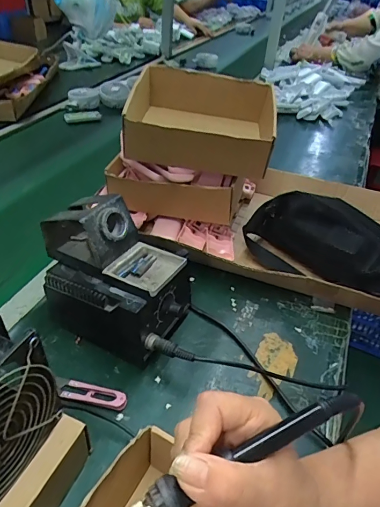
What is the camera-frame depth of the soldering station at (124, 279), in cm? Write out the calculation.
Edges: (44, 220), (169, 336)
Actual size across the view ≈ 20.5 cm
Size in pixels = √((169 - 44)² + (336 - 220)²) = 171 px
Focal length ≈ 400 px
Distance from the camera = focal length · actual size / size in pixels = 400 · 20.5 / 171 = 48.0 cm
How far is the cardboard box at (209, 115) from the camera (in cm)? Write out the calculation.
Edges: (123, 108), (276, 134)
Actual size across the view ≈ 24.4 cm
Size in pixels = √((276 - 123)² + (134 - 108)²) = 155 px
Distance from the camera = focal length · actual size / size in pixels = 400 · 24.4 / 155 = 63.0 cm
